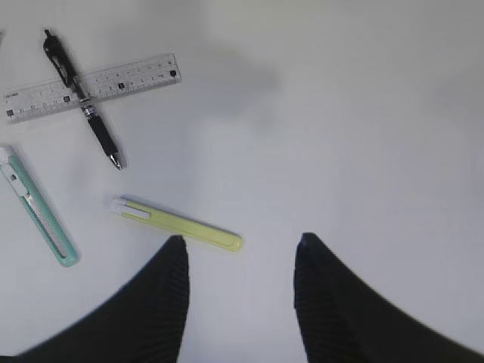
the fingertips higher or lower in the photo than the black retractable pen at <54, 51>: lower
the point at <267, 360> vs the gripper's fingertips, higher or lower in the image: lower
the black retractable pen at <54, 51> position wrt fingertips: 16.6 centimetres left, 2.8 centimetres up and 26.5 centimetres forward
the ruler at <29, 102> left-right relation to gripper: left
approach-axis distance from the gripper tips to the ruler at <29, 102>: 23.8 centimetres
